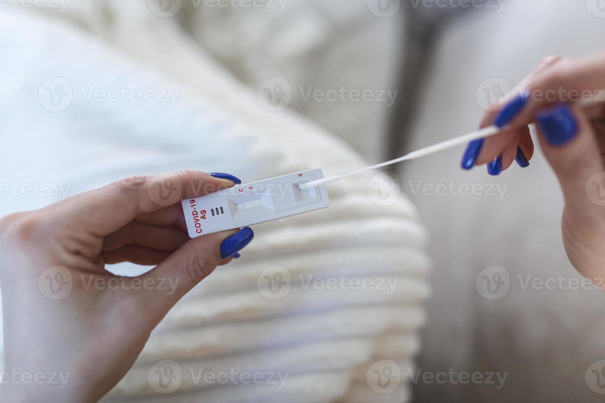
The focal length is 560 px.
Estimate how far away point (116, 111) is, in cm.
34.1
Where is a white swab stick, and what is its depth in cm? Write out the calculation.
Pixel: (414, 154)
Opposite edges: (300, 189), (509, 127)
Span in the image = √((509 - 300)² + (189 - 127)²) = 218 px
Physical span ≈ 9.4 cm
Depth = focal length · physical span / span in the image = 560 · 9.4 / 218 = 24.1 cm
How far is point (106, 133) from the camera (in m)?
0.34
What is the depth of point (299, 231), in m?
0.33
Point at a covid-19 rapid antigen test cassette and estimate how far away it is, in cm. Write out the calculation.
Pixel: (254, 203)
Opposite edges: (186, 218), (325, 187)
Span in the image = √((325 - 186)² + (218 - 187)²) = 142 px
Physical span ≈ 7.2 cm
Depth = focal length · physical span / span in the image = 560 · 7.2 / 142 = 28.4 cm
